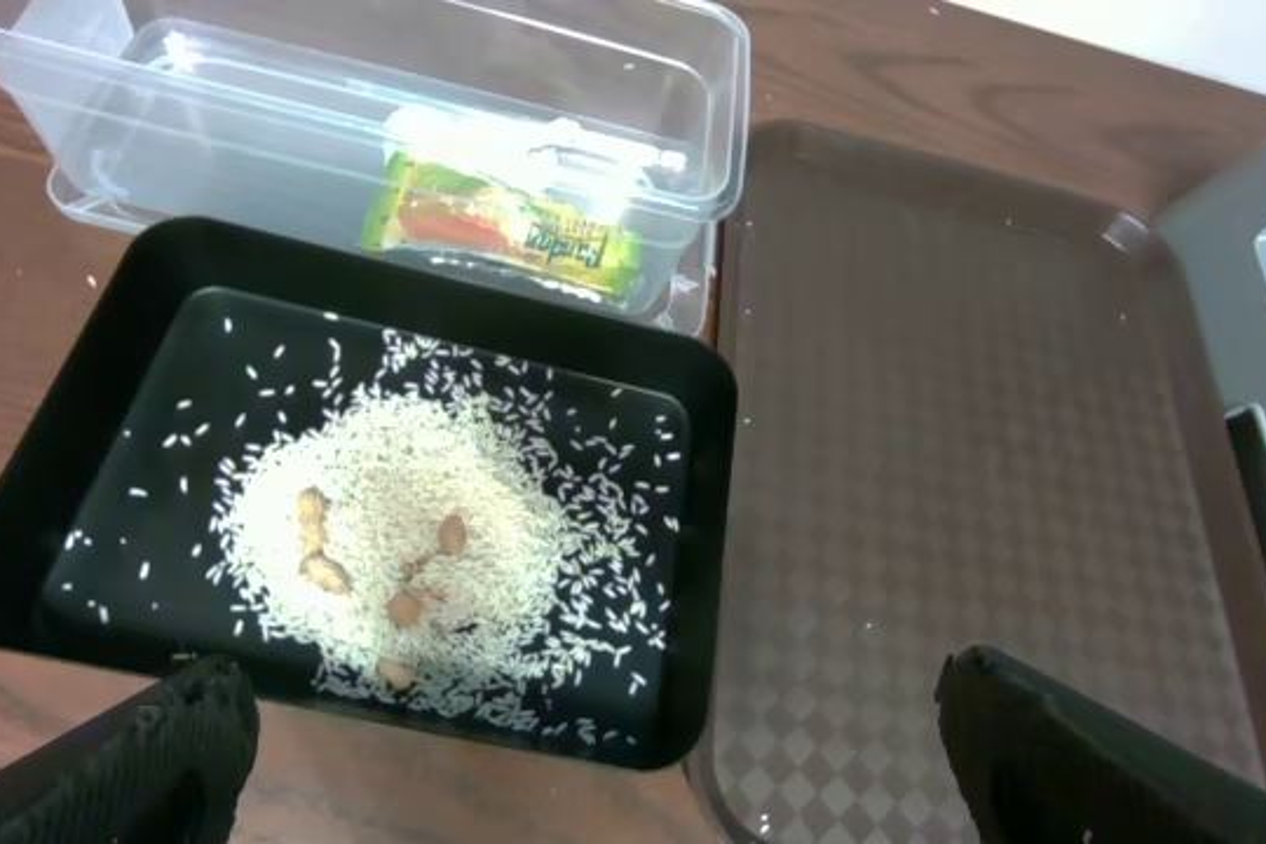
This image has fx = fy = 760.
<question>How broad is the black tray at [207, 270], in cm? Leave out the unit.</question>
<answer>18.9</answer>
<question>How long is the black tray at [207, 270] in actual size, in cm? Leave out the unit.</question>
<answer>27.2</answer>
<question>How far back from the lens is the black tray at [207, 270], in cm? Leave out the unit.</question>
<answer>35.4</answer>
